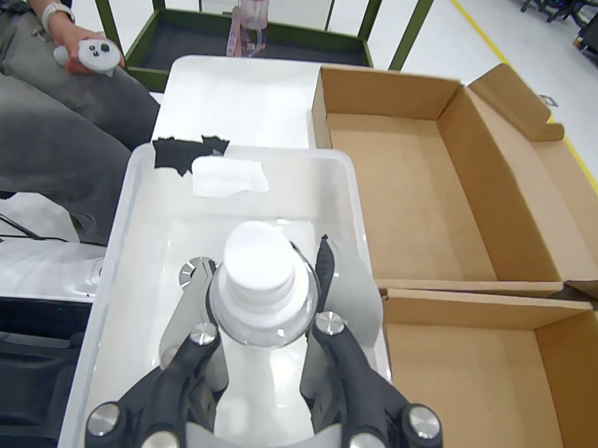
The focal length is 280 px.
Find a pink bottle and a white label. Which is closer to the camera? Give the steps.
Pink bottle: at (247, 8), depth ≈ 66.2 cm
White label: at (232, 176), depth ≈ 27.3 cm
Compare the depths: 27.3 < 66.2
Answer: white label
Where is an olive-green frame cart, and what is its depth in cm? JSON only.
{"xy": [186, 45], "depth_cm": 79.7}
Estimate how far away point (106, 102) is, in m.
0.517
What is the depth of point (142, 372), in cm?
25.3
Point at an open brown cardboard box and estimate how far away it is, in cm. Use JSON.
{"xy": [484, 431], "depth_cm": 24.6}
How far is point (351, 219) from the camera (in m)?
0.232
